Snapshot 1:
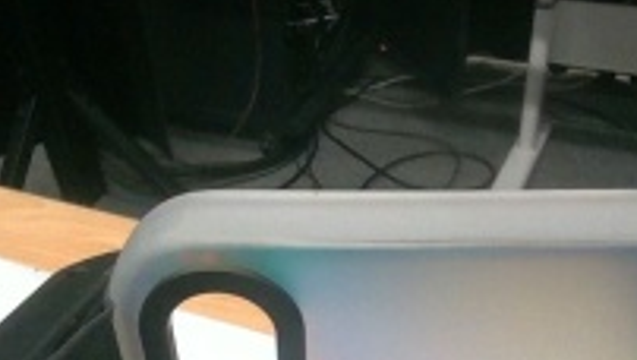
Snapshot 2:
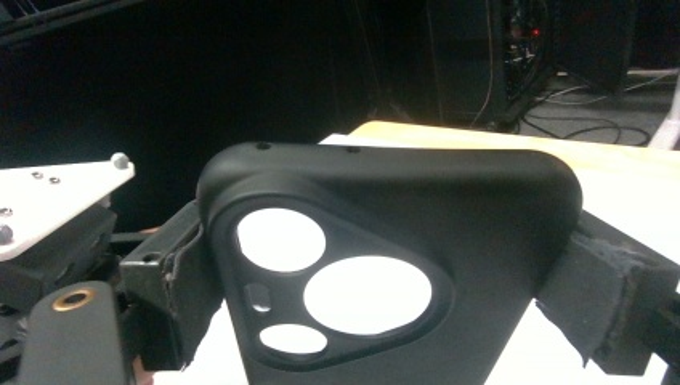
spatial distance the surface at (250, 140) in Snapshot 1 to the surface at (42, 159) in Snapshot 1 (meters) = 0.6
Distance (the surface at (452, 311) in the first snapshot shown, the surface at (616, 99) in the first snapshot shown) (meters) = 2.1
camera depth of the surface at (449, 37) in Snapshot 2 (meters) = 1.4
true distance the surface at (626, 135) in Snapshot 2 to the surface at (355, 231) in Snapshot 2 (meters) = 1.8
